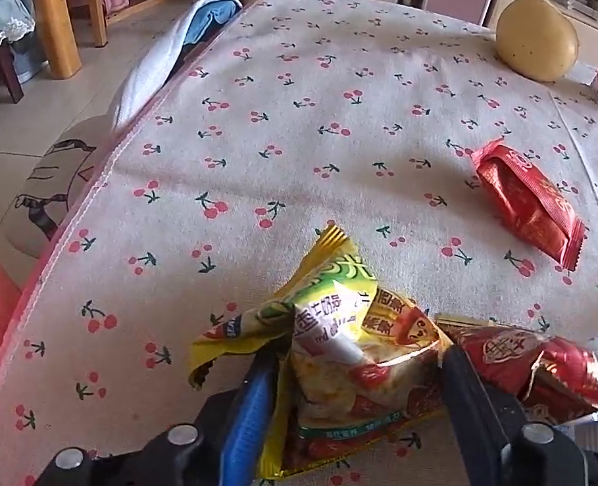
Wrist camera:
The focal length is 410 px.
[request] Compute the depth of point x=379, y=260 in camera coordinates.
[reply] Roughly 178 millimetres.
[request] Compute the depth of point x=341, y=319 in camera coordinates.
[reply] Roughly 108 millimetres.
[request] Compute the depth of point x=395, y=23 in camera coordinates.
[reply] Roughly 347 millimetres.
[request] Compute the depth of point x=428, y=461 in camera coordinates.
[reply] Roughly 126 millimetres.
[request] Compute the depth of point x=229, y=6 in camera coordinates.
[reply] Roughly 340 millimetres.
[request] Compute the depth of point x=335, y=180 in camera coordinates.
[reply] Roughly 205 millimetres.
